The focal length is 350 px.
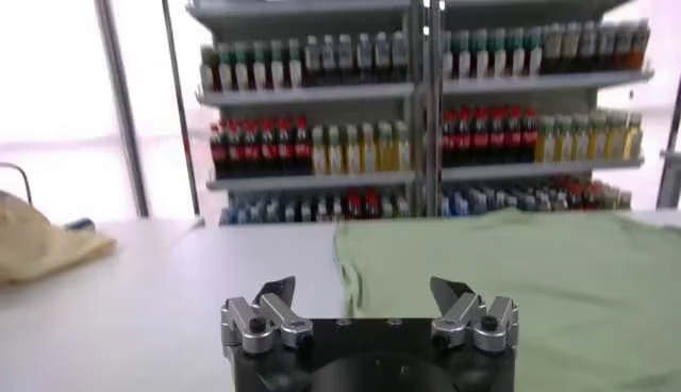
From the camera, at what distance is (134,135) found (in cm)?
213.7

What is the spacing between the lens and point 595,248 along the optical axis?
550mm

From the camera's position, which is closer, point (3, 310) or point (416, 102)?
point (3, 310)

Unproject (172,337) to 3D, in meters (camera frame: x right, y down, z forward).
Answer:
(-0.186, 0.150, 0.386)

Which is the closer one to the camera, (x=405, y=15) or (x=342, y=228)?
(x=342, y=228)

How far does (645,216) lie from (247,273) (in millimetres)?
750

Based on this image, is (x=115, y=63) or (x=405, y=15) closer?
(x=405, y=15)

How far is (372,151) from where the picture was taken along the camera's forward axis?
1490mm

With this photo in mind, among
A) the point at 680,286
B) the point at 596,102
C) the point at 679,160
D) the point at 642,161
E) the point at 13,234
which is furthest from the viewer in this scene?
the point at 596,102

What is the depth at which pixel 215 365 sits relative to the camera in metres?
0.342

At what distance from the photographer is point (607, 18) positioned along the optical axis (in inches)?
68.56

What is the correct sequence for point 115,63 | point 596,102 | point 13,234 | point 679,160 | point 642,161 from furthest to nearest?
point 115,63 → point 596,102 → point 642,161 → point 679,160 → point 13,234

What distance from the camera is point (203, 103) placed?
1.453 m

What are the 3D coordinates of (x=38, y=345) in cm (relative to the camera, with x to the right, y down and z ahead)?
(-33.1, 15.8, 38.2)

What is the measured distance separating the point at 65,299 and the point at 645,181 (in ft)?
8.200

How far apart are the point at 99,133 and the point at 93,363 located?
86.53 inches

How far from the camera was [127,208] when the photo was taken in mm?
2223

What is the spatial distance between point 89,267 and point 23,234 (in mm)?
107

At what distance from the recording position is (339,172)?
1509 millimetres

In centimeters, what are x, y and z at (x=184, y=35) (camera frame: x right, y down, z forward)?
(-81.2, -86.1, 181.2)

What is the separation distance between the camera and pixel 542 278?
47.0 centimetres

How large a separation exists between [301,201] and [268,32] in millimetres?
807

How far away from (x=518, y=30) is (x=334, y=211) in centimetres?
106.2
